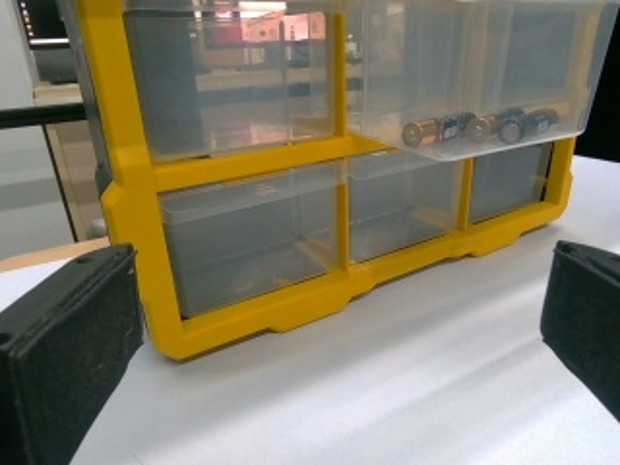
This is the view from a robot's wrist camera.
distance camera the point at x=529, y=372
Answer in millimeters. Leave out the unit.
242
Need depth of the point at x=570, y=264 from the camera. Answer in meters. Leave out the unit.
0.084
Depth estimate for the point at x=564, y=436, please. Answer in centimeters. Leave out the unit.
20.3
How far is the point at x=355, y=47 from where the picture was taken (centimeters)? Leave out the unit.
24.7
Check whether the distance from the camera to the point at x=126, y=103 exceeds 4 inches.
Yes
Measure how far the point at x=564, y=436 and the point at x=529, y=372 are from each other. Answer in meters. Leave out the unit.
0.043
